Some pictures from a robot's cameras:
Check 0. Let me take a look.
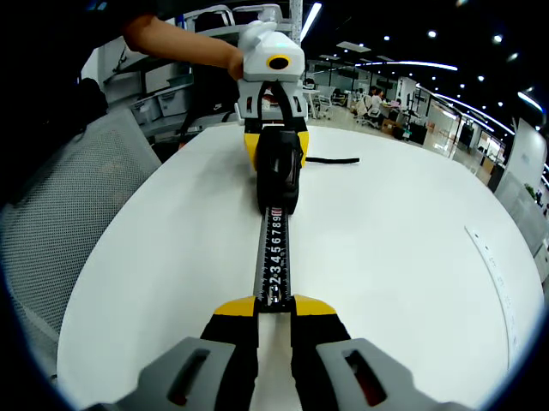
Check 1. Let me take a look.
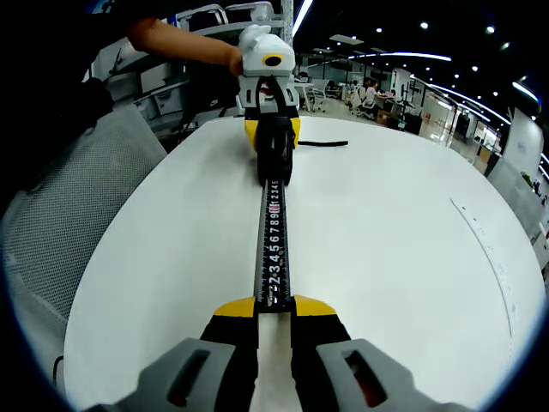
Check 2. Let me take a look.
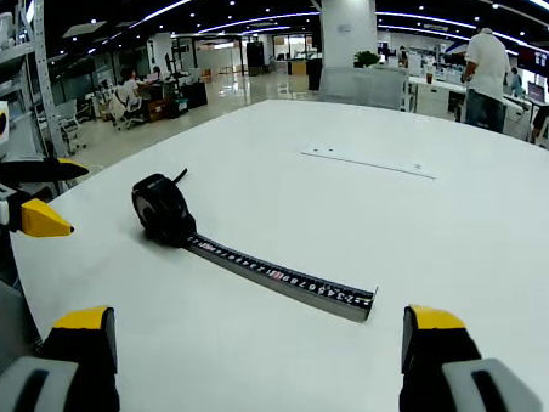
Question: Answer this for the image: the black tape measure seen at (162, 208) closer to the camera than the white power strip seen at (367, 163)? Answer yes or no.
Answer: yes

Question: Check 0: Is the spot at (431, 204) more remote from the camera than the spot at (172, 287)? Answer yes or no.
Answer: yes

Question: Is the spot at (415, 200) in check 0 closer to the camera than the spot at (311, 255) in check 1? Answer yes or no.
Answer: no

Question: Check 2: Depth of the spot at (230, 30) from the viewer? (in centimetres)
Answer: 514.7 centimetres

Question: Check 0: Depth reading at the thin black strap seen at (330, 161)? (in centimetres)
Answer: 30.5 centimetres

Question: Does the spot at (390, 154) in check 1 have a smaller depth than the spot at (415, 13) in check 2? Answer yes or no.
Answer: yes

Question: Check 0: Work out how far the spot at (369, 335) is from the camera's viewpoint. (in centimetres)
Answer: 10.2 centimetres

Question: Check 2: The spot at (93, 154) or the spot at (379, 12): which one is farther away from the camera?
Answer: the spot at (379, 12)

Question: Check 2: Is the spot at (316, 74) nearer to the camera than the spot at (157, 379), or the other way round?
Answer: the spot at (157, 379)

